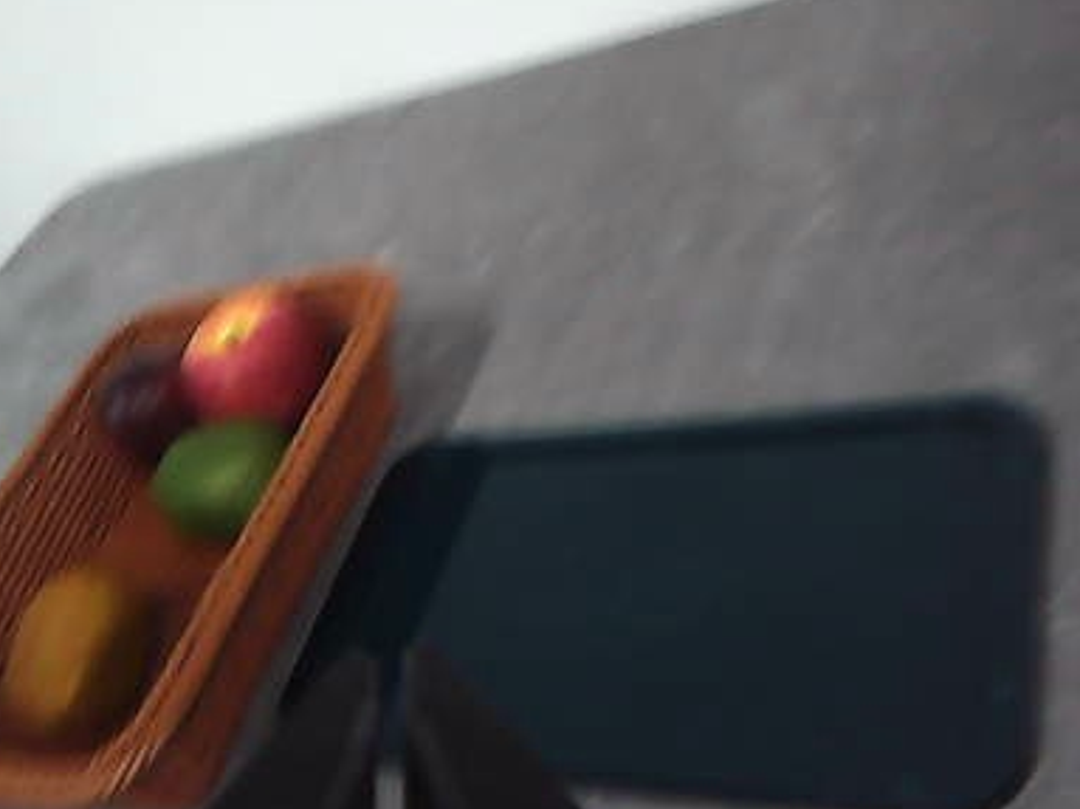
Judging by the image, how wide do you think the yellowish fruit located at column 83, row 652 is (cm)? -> 5.6 cm
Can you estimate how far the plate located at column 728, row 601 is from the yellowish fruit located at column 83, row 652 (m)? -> 0.255 m
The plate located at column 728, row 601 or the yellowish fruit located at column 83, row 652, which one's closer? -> The plate
